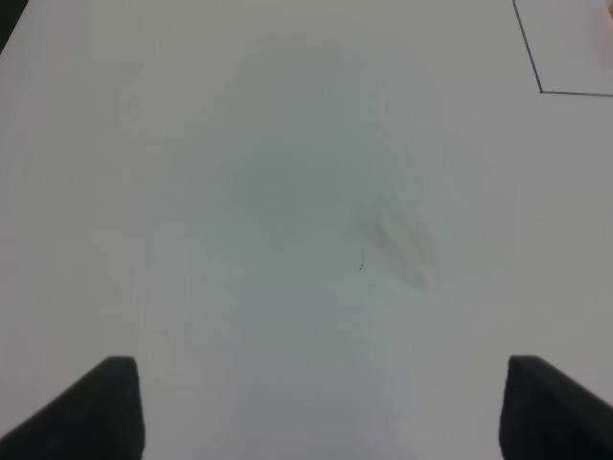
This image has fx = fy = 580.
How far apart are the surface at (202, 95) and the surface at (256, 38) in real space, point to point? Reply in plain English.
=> Just about 8.9 centimeters.
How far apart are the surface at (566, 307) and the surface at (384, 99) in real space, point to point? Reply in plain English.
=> Just about 22.8 centimeters.
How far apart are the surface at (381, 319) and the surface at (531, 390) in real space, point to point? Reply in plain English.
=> Just about 28.3 centimeters.
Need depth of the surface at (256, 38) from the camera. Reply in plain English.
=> Around 54.7 centimeters.
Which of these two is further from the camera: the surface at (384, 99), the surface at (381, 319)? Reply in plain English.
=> The surface at (384, 99) is deeper.
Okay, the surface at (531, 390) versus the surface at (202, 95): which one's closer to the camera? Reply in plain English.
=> The surface at (531, 390) is nearer.
